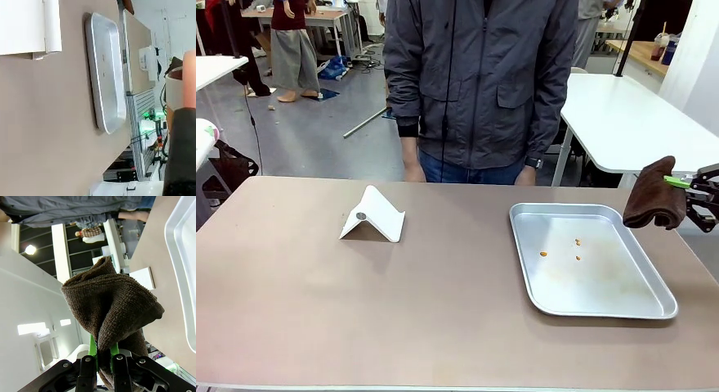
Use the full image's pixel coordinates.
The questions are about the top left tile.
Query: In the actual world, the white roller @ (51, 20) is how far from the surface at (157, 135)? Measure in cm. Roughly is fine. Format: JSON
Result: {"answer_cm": 197}
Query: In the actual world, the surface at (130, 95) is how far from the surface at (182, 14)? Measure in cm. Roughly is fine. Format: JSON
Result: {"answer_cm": 203}
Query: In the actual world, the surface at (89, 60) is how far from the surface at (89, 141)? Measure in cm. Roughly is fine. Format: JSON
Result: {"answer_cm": 22}
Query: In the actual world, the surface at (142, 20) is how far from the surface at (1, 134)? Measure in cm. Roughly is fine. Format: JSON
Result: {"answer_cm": 367}
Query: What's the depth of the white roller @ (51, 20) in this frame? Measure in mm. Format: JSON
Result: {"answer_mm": 503}
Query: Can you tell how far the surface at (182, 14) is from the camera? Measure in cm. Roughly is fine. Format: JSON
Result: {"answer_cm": 375}
